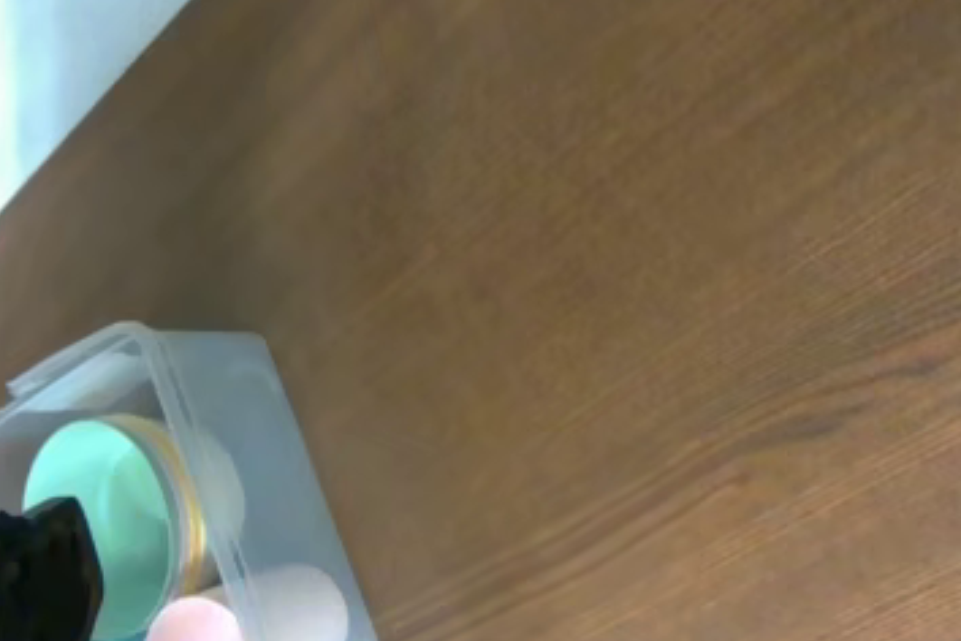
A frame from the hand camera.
Q: Relative to where the hand is now, is the container at (185, 378) left or right?
A: I'd say left.
Q: tcp to the container at (185, 378) along the approach axis, how far
A: I'd say 0.302 m.
